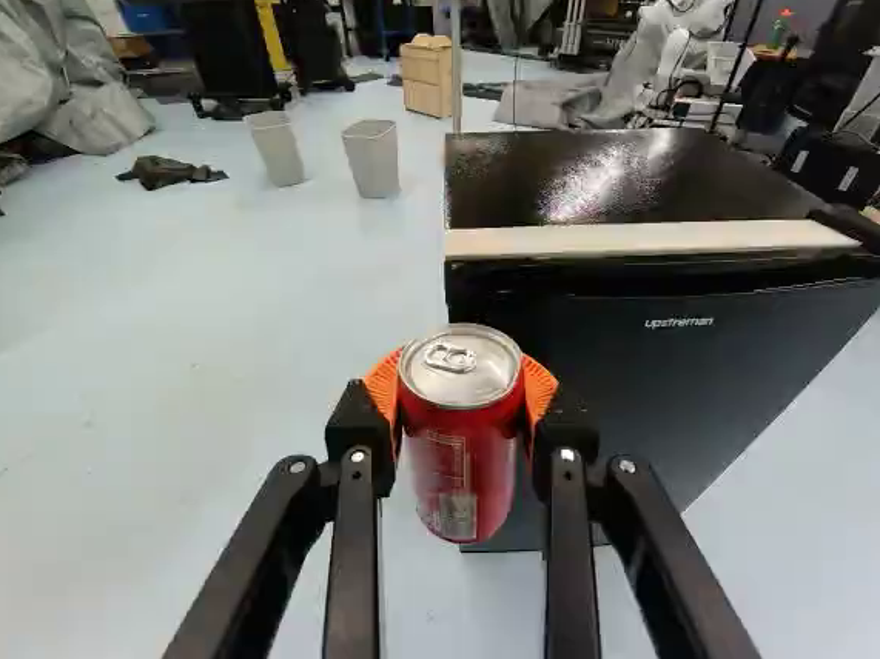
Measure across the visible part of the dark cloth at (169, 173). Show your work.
Actual size ≈ 72.1 cm
Edges: (124, 173), (224, 173)
Size in the image = 224 - 124 = 100 px
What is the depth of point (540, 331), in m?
0.383
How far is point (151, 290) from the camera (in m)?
1.591
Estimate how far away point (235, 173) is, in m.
2.576
